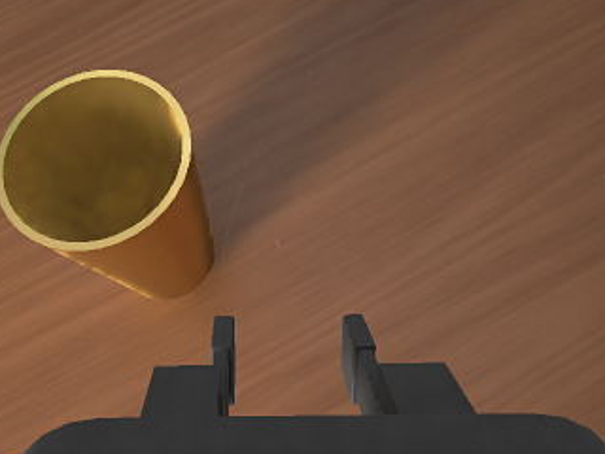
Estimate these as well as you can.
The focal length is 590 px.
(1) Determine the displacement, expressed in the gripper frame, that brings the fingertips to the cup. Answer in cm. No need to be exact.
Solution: Left: 8 centimeters, then up: 1 centimeter, then forward: 14 centimeters.
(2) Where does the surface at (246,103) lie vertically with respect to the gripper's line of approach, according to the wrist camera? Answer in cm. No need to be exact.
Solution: Up: 4 centimeters.
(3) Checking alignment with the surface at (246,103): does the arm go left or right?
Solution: Left.
